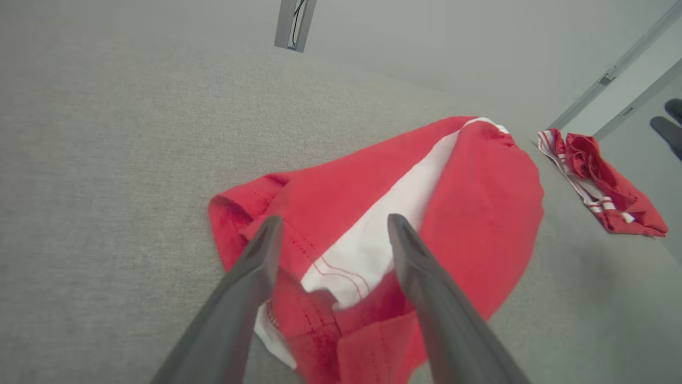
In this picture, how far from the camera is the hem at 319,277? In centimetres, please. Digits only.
11.1
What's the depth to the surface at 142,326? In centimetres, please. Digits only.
11.0
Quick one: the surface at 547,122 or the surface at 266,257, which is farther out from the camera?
surface at 547,122
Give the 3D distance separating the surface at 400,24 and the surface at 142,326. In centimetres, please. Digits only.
73.4
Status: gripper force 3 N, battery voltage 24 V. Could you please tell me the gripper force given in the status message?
3 N
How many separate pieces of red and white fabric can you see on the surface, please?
Two pieces
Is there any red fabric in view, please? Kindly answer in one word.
Yes
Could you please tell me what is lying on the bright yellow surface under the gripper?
The surface is actually grey, and a red and white piece of fabric is lying on it.
